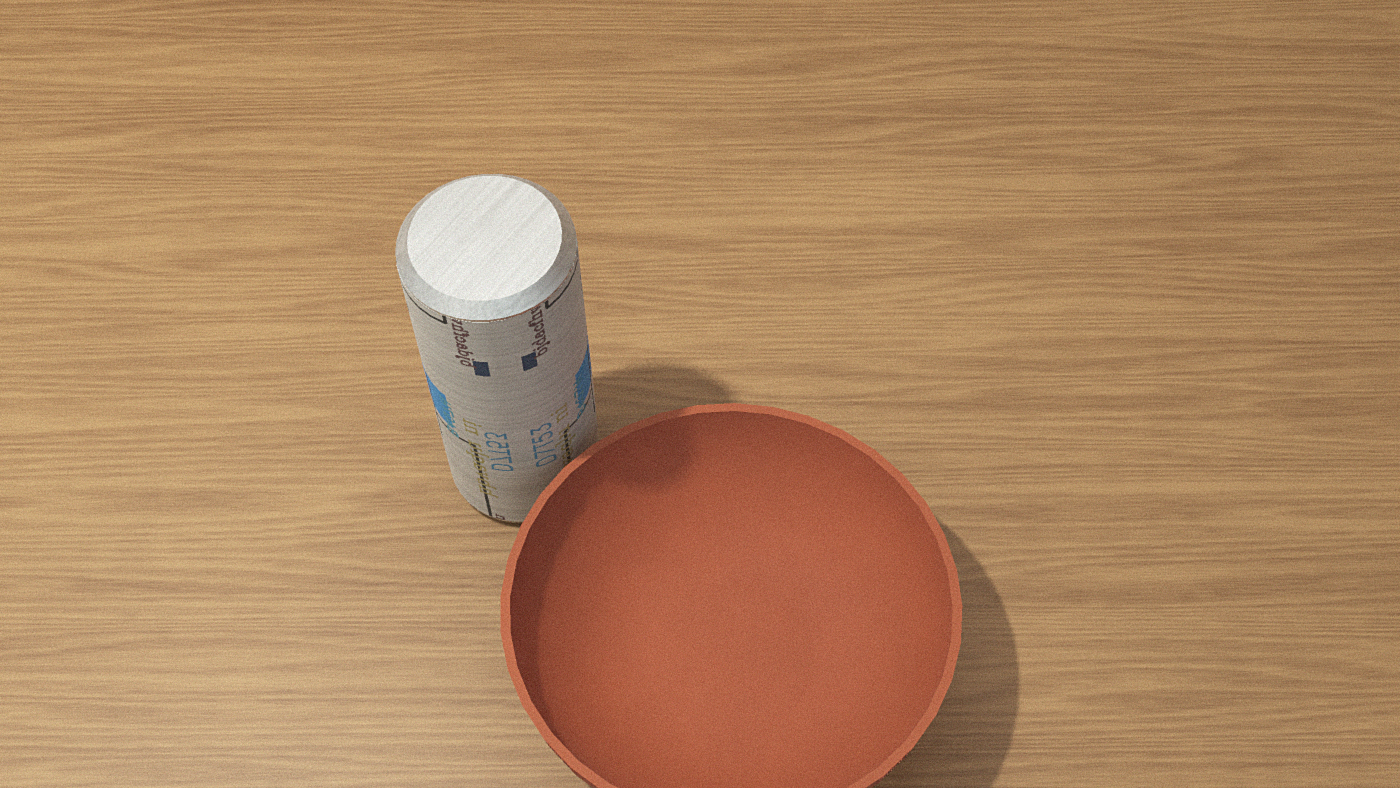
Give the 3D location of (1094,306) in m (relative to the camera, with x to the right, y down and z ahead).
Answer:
(0.148, -0.033, 0.660)

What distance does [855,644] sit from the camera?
583 millimetres

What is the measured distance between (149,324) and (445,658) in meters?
0.18

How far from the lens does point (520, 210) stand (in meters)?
0.52

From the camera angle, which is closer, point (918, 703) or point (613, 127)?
point (918, 703)

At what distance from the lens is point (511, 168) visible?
0.70 metres

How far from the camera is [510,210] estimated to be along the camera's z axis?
518 mm

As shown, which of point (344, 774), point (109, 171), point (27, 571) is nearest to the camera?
point (344, 774)

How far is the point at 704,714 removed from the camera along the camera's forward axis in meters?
0.57

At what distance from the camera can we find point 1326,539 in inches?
23.99

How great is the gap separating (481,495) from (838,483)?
0.12 m

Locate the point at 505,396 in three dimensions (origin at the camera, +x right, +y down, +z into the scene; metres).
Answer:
(-0.059, 0.001, 0.539)

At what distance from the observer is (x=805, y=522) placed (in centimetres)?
59.9

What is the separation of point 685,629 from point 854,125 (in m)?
0.23

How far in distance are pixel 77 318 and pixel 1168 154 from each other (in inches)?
16.74

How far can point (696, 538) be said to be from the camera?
0.60 meters

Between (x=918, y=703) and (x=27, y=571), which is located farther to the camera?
(x=27, y=571)
